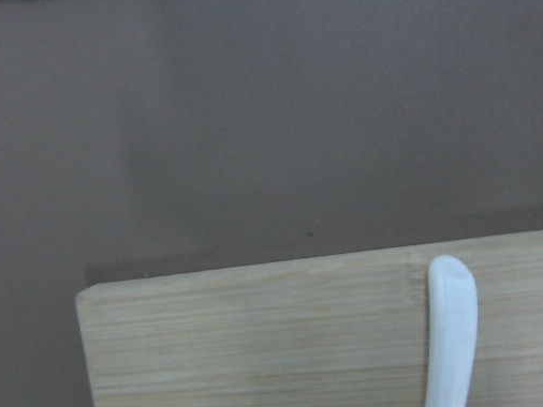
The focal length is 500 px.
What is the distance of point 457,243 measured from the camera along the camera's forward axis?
7.24 inches

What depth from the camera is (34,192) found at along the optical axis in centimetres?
22.8

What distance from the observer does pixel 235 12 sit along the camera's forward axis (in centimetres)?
20.0

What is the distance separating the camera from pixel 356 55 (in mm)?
192

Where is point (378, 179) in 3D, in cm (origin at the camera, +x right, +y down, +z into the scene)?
(4.2, -1.0, 19.5)

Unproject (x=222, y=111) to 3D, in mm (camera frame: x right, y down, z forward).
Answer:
(-20, -38, 206)

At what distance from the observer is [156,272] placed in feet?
0.722

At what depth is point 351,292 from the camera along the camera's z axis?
7.37 inches

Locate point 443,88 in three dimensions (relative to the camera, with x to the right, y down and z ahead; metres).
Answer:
(0.066, -0.044, 0.186)

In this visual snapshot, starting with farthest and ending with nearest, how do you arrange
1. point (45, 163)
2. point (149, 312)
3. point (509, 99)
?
point (45, 163), point (149, 312), point (509, 99)

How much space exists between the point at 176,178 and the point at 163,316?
57 millimetres

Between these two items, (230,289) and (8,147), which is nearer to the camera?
(230,289)

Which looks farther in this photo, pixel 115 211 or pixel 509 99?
pixel 115 211

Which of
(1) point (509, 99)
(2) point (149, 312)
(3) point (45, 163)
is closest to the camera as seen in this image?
(1) point (509, 99)

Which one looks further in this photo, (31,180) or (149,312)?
(31,180)

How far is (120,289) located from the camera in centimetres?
20.9

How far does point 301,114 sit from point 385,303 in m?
0.081

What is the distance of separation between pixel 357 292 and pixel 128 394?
0.105 meters

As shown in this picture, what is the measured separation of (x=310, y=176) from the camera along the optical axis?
7.91 inches

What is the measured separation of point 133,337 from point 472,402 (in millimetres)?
134

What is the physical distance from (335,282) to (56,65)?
0.152m

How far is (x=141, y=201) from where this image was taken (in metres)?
0.218

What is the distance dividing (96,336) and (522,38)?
0.675 feet
